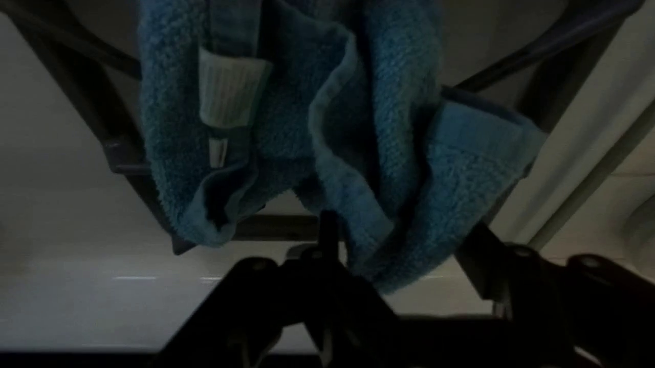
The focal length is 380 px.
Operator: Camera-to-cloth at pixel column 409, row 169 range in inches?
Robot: 5.7
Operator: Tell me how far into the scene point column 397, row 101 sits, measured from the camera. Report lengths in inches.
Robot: 5.5
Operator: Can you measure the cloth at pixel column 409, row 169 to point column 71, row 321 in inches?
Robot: 22.3
